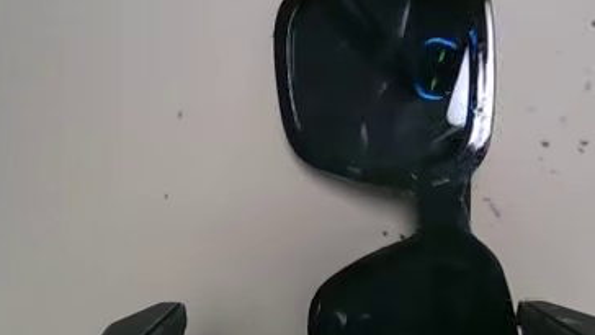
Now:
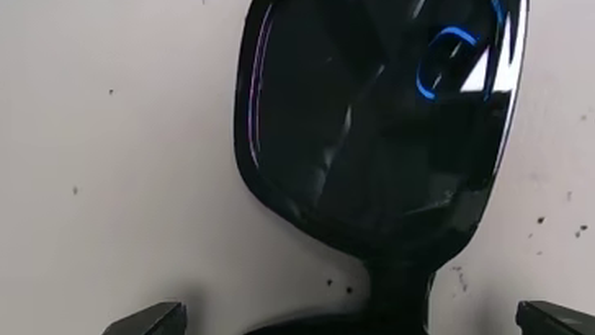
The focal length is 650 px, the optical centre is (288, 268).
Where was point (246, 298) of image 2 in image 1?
[323, 256]
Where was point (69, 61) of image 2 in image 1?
[158, 100]
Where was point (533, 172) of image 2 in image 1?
[522, 109]
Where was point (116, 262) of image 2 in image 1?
[217, 246]
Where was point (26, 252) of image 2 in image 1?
[148, 252]
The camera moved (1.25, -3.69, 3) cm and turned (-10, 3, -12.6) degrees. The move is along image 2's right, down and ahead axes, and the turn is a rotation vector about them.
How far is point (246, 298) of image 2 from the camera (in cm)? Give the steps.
In image 1: (323, 256)
Lens distortion: small
With the camera's turn undone = (323, 256) rotated by (10, -3, 12.6) degrees = (304, 146)
Disparity in y = 146 - 298 = -152 px
Pixels from centre = 146 - 268 = -122 px
Depth = (focal length × move down - pixels from centre × move ahead) / disparity = (650 × (-3.69) - (-122) × 3) / (-152) = (-2398.5 - (-366)) / (-152) = -2032.5 / (-152) = 13.4 cm
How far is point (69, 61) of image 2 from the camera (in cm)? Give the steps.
In image 1: (158, 100)
Lens distortion: small
With the camera's turn undone = (158, 100) rotated by (10, -3, 12.6) degrees = (169, -61)
Disparity in y = -61 - 61 = -122 px
Pixels from centre = -61 - 268 = -329 px
Depth = (focal length × move down - pixels from centre × move ahead) / disparity = (650 × (-3.69) - (-329) × 3) / (-122) = (-2398.5 - (-987)) / (-122) = -1411.5 / (-122) = 11.6 cm
